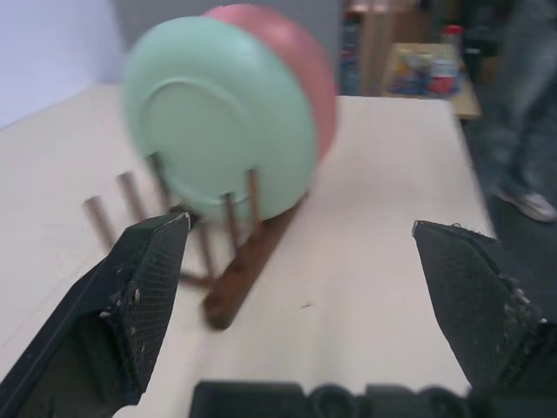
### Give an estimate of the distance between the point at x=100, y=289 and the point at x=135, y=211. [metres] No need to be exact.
It's about 0.24 m.

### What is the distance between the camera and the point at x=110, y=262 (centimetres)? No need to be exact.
Depth: 7 cm.

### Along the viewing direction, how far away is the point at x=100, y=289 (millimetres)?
Maybe 63 mm.

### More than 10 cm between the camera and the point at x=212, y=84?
Yes

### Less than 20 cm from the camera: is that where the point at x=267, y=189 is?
No

